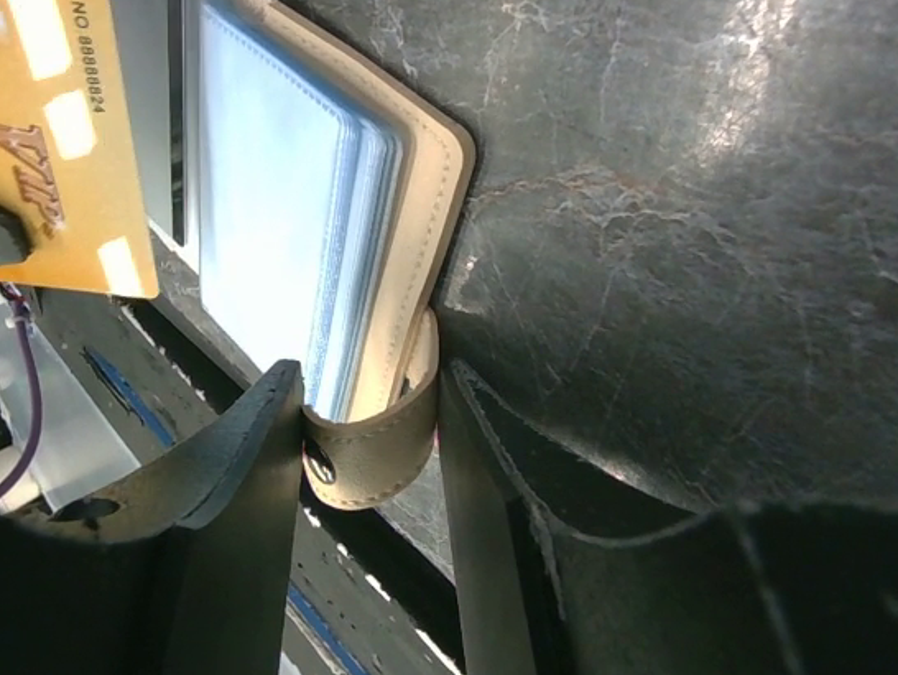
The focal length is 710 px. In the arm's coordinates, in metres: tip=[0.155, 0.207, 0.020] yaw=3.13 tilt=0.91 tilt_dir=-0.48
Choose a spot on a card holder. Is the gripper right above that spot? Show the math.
Card holder: at (379, 445)
Spot straight below the gripper: (399, 358)
Error right in the picture ≈ 0.012 m (measured in the arm's xy plane; from this camera angle, the point appears left of the landing spot)
Error up in the picture ≈ -0.007 m
Picture right, in the arm's axes = (cos(yaw), sin(yaw)) = (cos(3.13), sin(3.13)) = (-1.000, 0.012)
Picture up, in the arm's axes = (-sin(yaw), cos(yaw)) = (-0.012, -1.000)
Move = error right × picture right + error up × picture up = 0.012 × (-1.000, 0.012) + (-0.007) × (-0.012, -1.000) = (-0.012, 0.007) m
Target = tip + move = (0.155, 0.207) + (-0.012, 0.007) = (0.143, 0.214) m
Length of the move = √((-0.012)² + 0.007²) = 0.014 m
Lined up (within 0.02 m)? 0.014 < 0.02, so yes
